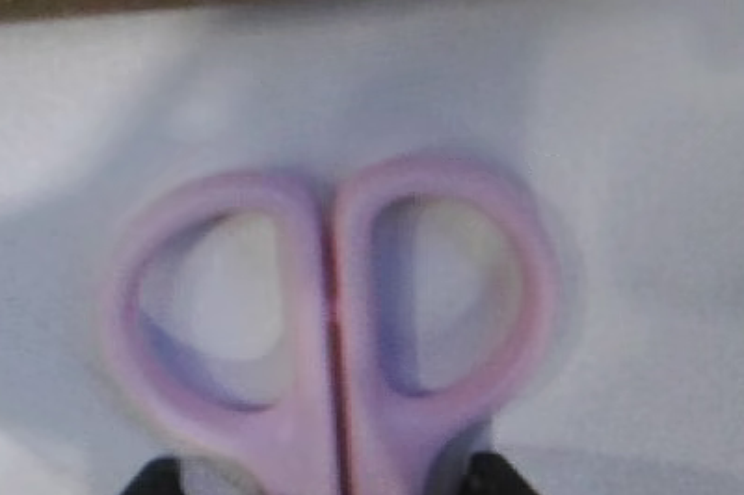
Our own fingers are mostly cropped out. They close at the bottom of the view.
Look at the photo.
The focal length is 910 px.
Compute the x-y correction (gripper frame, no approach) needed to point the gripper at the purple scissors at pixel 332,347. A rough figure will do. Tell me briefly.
Correction is 2 mm right and 21 mm up.
